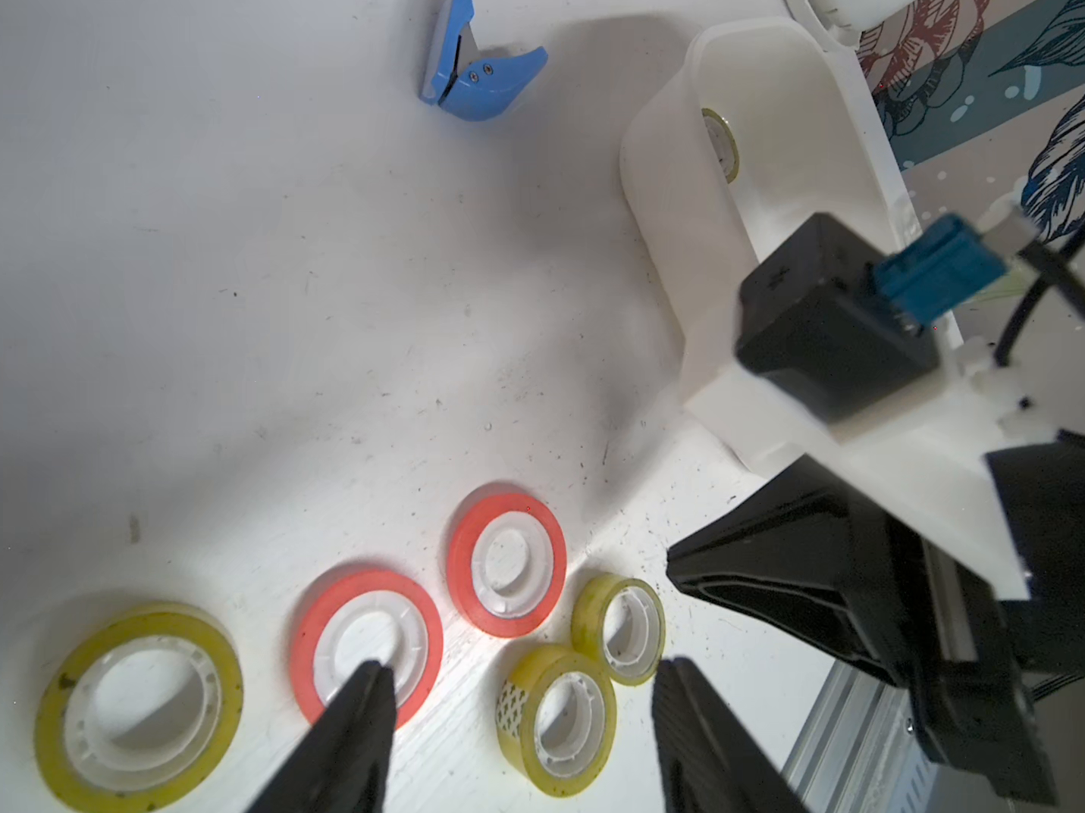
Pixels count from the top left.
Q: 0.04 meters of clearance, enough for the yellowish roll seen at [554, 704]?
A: No.
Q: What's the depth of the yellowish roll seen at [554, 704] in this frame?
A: 0.225 meters.
